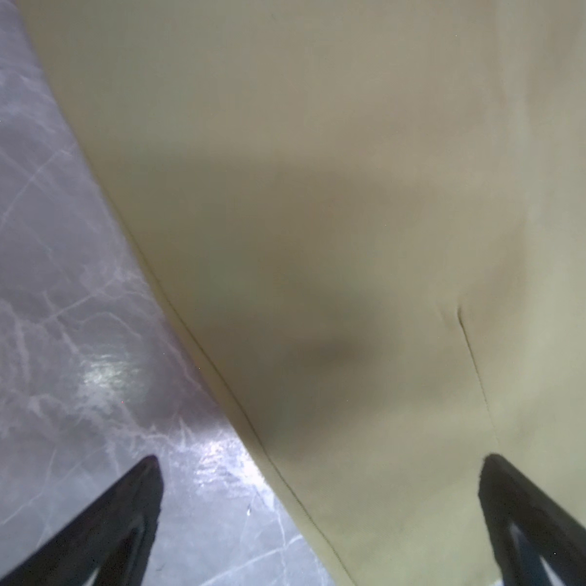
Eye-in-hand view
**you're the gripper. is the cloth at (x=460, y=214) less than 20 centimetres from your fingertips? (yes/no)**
yes

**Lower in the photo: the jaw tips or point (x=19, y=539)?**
point (x=19, y=539)

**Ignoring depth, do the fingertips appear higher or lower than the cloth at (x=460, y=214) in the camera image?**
lower

